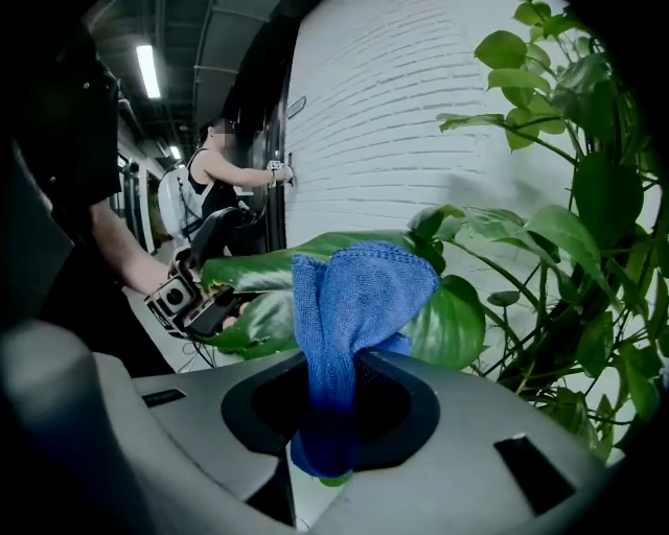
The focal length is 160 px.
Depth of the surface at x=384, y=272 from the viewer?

Roughly 9.7 cm.

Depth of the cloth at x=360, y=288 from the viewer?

Roughly 9.4 cm.

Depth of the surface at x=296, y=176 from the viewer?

Roughly 122.6 cm.

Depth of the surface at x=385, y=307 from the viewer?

Roughly 9.4 cm.

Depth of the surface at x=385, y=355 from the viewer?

Roughly 7.9 cm.

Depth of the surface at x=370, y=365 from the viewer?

Roughly 7.4 cm.

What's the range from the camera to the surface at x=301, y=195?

Roughly 122.0 cm.

